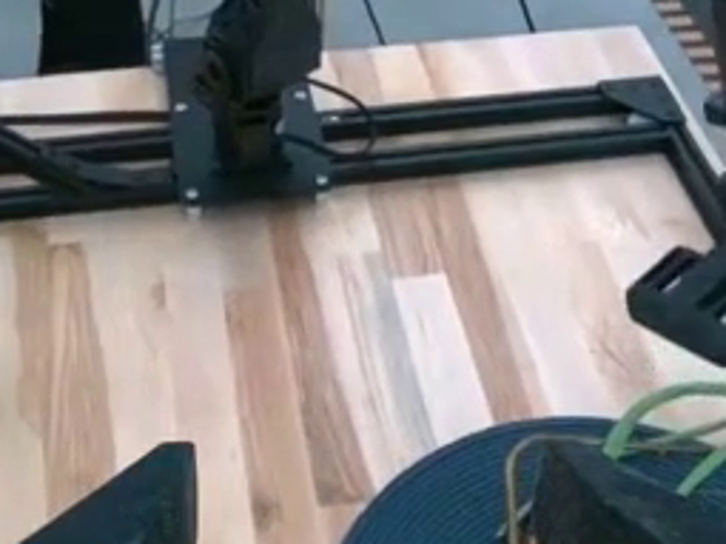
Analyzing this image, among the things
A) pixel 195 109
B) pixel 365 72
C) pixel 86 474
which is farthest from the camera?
pixel 365 72

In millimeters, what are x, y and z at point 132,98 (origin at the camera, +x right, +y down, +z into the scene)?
(-211, -157, 838)

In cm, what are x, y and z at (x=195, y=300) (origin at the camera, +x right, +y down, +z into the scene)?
(-13.0, 2.2, 70.6)

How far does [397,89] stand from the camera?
34.78 inches

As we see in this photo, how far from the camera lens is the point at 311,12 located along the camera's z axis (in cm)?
65.0

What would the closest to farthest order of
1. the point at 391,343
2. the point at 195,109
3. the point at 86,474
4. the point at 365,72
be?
the point at 86,474 < the point at 391,343 < the point at 195,109 < the point at 365,72

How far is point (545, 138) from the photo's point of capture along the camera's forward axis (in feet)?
2.74

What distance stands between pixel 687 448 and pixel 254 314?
31.8 cm

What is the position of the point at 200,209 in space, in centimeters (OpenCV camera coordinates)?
(-13.6, -5.1, 76.6)

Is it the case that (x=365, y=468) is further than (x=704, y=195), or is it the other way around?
(x=704, y=195)

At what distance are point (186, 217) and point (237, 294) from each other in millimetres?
92

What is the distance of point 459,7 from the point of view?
7.725 feet

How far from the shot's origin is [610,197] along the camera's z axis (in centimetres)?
80.9

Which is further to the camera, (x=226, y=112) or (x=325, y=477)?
(x=226, y=112)

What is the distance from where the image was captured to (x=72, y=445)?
0.62 meters

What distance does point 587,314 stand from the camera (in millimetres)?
725

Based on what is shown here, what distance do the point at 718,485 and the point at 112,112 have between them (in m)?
0.57

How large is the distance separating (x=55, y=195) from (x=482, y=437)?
1.293ft

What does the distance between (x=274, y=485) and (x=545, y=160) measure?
0.39 m

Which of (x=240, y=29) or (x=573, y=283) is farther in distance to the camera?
(x=573, y=283)

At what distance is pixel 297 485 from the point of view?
613 millimetres

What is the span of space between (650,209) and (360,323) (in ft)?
0.91

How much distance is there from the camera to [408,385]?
2.203 ft
